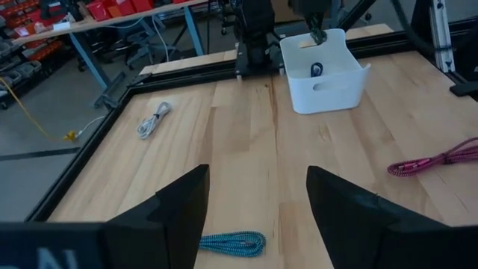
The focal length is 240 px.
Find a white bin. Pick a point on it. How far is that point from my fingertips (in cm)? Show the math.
Where the fingertips would meet: at (263, 179), depth ≈ 11.0 cm
White bin: at (327, 93), depth ≈ 42.7 cm
Ahead = object depth - fingertip depth = 42.7 - 11.0 = 31.7 cm
Right of the fingertips ≈ 14.3 cm
Down from the fingertips ≈ -9.7 cm
Distance = √(ahead² + right² + down²) = √(31.7² + 14.3² + (-9.7)²) = 36.1 cm
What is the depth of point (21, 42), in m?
2.300
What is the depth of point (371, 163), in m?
0.351
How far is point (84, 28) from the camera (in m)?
2.086
